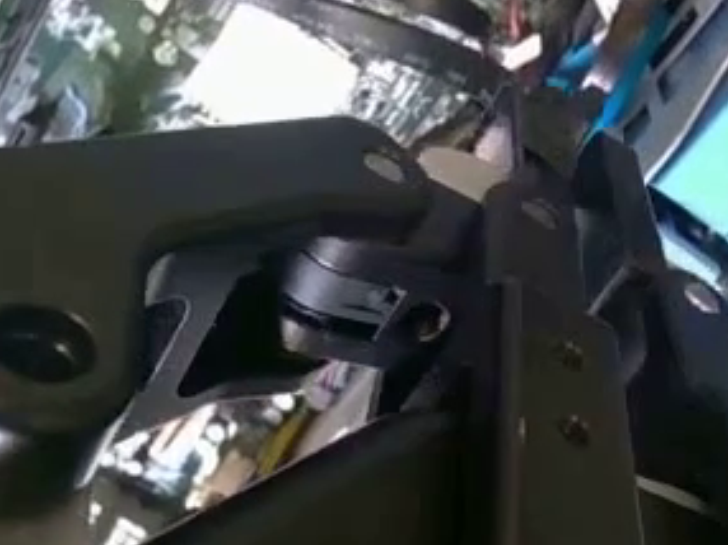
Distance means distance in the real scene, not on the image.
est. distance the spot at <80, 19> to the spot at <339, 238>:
27.5 cm
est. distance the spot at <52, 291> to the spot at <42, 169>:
1.5 cm
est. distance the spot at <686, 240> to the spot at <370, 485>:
14.4 cm
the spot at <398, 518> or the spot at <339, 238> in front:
the spot at <398, 518>
